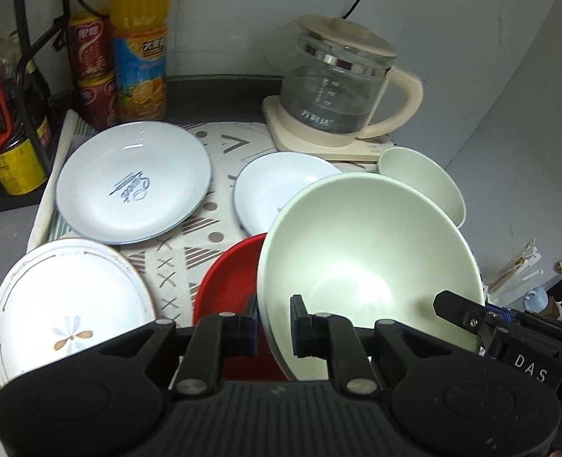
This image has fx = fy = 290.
**Question:** Along the viewing direction, how far away is the red plate at pixel x=233, y=281? (in inches) Tell me briefly.
**Answer:** Depth: 9.7 inches.

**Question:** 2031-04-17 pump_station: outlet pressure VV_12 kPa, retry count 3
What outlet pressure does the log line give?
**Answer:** VV_12 kPa

**Question:** Length of the straight line joining the large bowl at pixel x=366, y=253 and the red plate at pixel x=233, y=281? (in inches) Tell me briefly.
**Answer:** approx 4.5 inches

**Question:** Distance from camera: which is greater, the floral plate at pixel x=65, y=308 or the dark countertop at pixel x=210, y=101? Tell me briefly.
**Answer:** I'd go with the dark countertop.

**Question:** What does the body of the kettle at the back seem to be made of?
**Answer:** It seems to be made of clear glass.

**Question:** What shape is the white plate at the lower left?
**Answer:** Round

**Question:** How far are the floral plate at pixel x=65, y=308 and the patterned cloth at pixel x=186, y=245 from each other? (in inches) Tell me briefly.
**Answer:** Just about 6.1 inches.

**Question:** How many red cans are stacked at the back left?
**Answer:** Two

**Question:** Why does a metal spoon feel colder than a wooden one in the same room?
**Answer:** Metal conducts heat away from your hand faster than wood does.

